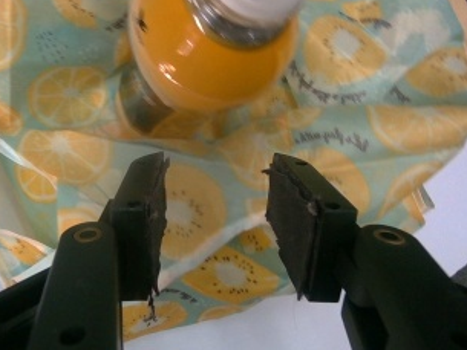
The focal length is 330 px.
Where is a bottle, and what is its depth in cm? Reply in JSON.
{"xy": [213, 31], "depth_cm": 9.7}
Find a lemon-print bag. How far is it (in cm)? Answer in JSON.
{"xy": [372, 107], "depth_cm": 17.4}
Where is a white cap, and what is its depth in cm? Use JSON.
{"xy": [265, 2], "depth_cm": 8.6}
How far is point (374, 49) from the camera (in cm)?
18.9
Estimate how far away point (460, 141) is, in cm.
16.4
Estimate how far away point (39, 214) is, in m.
0.178
